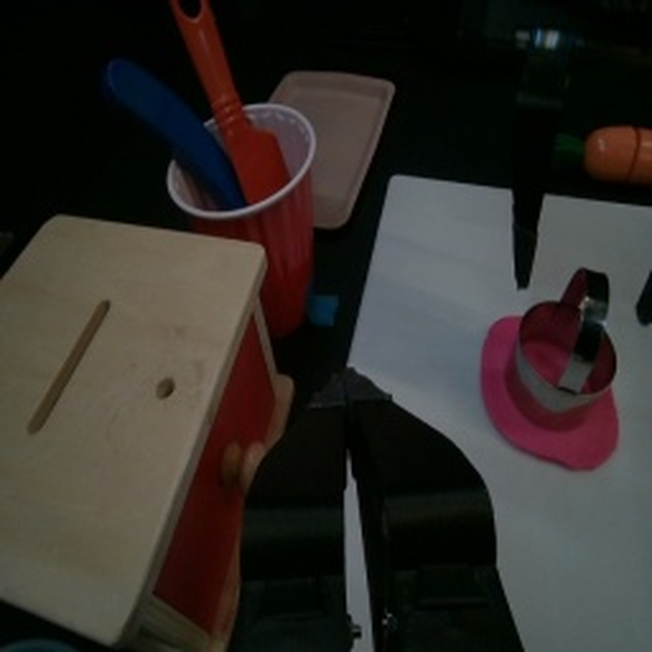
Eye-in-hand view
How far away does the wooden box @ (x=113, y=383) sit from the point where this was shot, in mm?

176 mm

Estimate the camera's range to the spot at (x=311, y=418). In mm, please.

107 mm

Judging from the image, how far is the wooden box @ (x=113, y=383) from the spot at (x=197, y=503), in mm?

55 mm

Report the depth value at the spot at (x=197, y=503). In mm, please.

177 mm

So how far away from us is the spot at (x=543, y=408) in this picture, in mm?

236 mm

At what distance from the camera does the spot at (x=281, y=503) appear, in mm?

75 mm

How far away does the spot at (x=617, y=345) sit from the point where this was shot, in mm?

277 mm

